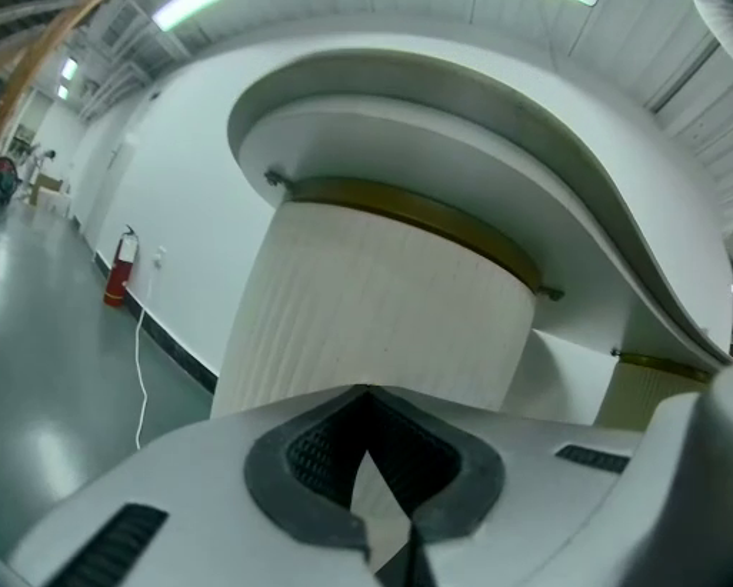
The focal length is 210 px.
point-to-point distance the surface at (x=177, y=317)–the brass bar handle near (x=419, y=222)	112.7 centimetres
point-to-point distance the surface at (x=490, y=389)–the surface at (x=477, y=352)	4.0 centimetres
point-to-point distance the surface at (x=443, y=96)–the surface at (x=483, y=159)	3.5 centimetres
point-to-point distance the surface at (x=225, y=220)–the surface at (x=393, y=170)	93.9 centimetres
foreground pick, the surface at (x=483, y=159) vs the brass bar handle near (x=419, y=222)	The surface at (x=483, y=159)
